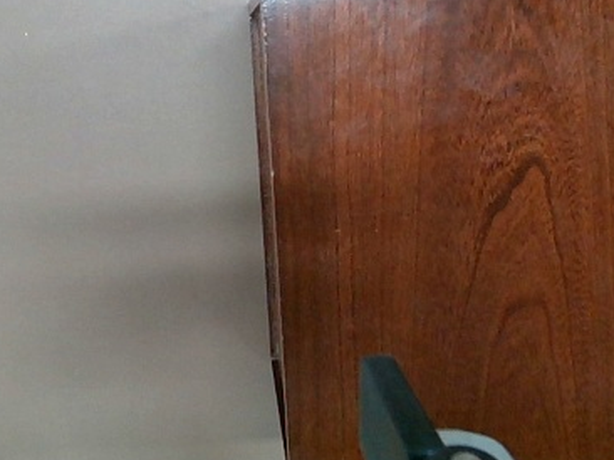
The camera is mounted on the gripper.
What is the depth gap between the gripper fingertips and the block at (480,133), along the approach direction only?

Roughly 8.9 inches ahead of the tips.

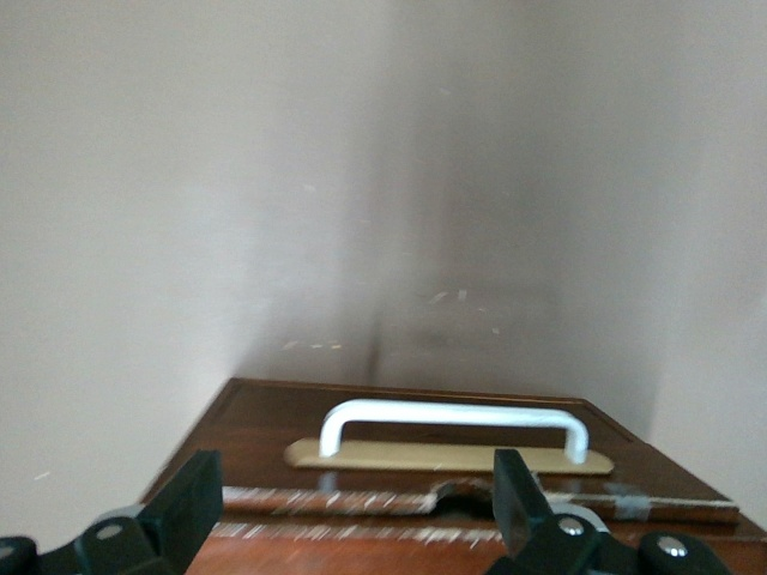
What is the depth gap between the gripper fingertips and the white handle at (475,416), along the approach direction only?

Roughly 4.5 inches ahead of the tips.

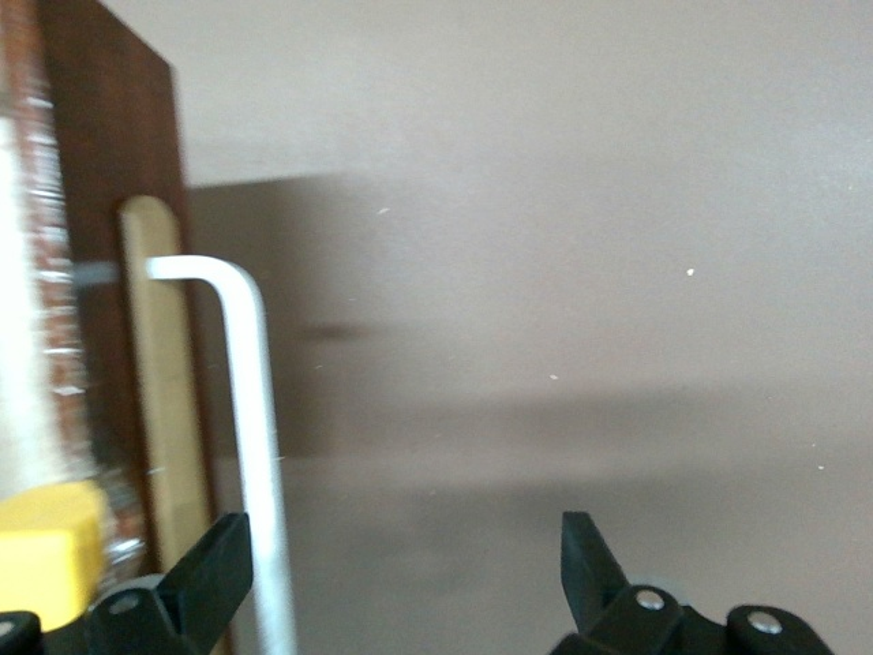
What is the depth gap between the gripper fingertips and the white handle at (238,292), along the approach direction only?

Roughly 0.7 inches ahead of the tips.

